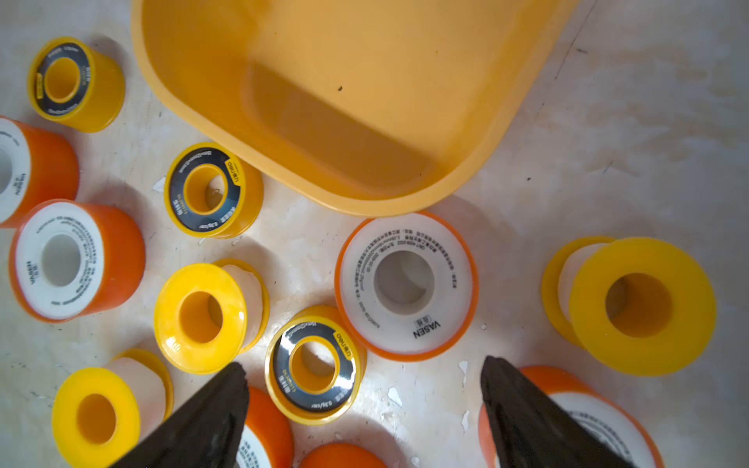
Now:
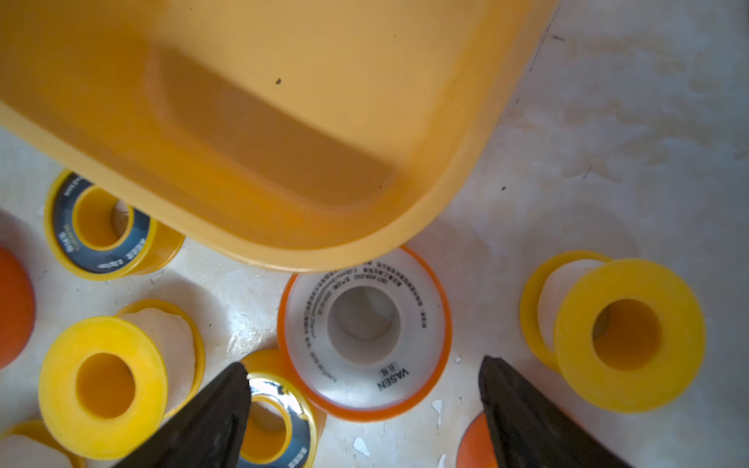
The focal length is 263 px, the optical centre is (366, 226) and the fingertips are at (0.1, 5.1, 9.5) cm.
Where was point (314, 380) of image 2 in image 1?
[361, 324]
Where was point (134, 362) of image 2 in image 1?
[223, 301]
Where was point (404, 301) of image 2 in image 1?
[438, 265]
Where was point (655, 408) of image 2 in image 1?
[669, 373]
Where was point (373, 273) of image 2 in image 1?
[413, 240]
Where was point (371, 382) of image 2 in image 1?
[408, 330]
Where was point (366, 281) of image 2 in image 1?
[407, 246]
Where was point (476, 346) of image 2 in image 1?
[500, 315]
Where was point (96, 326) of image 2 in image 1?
[198, 269]
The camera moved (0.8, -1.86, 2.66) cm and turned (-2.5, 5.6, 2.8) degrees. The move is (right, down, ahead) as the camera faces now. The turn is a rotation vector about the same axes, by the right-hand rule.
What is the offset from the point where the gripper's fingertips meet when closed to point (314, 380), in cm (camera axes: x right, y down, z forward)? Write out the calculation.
Same point in image 1: (361, 324)
Lens distortion: small
Without the rotation = (361, 324) rotated by (2.5, -5.6, -2.8) degrees = (340, 312)
Shift in y = 312 − 380 = -68 px
Pixels from centre = 312 − 226 = 86 px
Depth = (focal length × move down − pixels from centre × move ahead) ÷ shift = (263 × (-1.86) − 86 × 2.66) ÷ (-68) = (-489.18 − 228.76) ÷ (-68) = -717.94 ÷ (-68) = 10.6 cm
Right of the camera ≈ -2.1 cm
Down from the camera ≈ 5.8 cm
Offset = (right, down, depth) − fingertips = (-2.1, 5.8, 10.6) − (0.1, 5.1, 9.5) = (-2.2, 0.7, 1.1) cm
Is that point where the fingertips would close? maybe
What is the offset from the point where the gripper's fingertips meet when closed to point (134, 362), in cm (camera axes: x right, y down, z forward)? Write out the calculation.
Same point in image 1: (223, 301)
Lens distortion: small
Without the rotation = (223, 301) rotated by (2.5, -5.6, -2.8) degrees = (194, 301)
Shift in y = 301 − 362 = -61 px
Pixels from centre = 301 − 226 = 75 px
Depth = (focal length × move down − pixels from centre × move ahead) ÷ shift = (263 × (-1.86) − 75 × 2.66) ÷ (-61) = (-489.18 − 199.5) ÷ (-61) = -688.68 ÷ (-61) = 11.3 cm
Right of the camera ≈ -10.0 cm
Down from the camera ≈ 5.5 cm
Offset = (right, down, depth) − fingertips = (-10.0, 5.5, 11.3) − (0.1, 5.1, 9.5) = (-10.1, 0.4, 1.8) cm
Is that point where the fingertips would close? no
